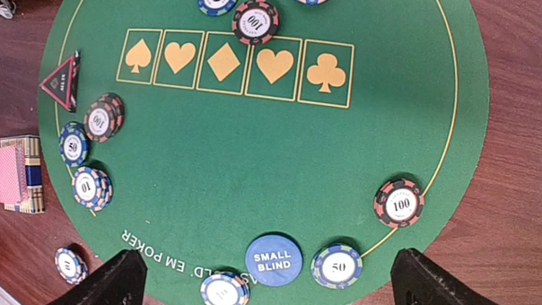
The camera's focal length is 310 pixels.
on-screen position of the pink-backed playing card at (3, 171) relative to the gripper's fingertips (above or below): above
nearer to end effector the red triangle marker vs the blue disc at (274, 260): the blue disc
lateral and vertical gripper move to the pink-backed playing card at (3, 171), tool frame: 306 millimetres left, 82 millimetres down
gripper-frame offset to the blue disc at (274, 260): 7 millimetres right, 123 millimetres down, 103 millimetres forward
